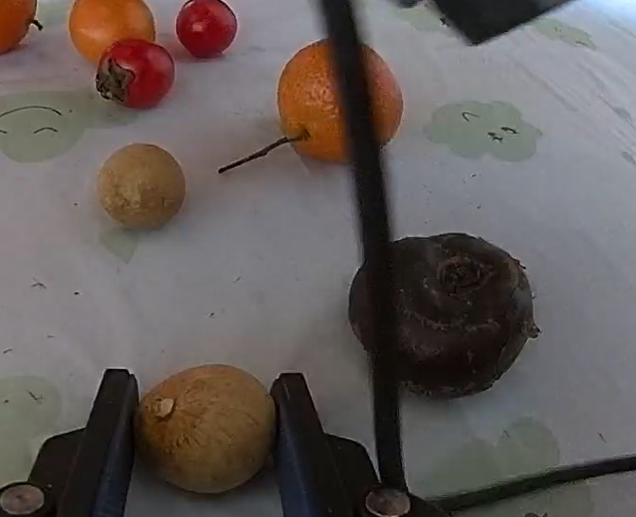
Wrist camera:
- camera-nearest of the spot at (167, 35) and the spot at (39, 343): the spot at (39, 343)
- the spot at (329, 231) depth (from camera): 17.4 cm
- further back: the spot at (329, 292) or the spot at (458, 107): the spot at (458, 107)
- true distance the spot at (329, 231) to the spot at (329, 292): 2.4 cm
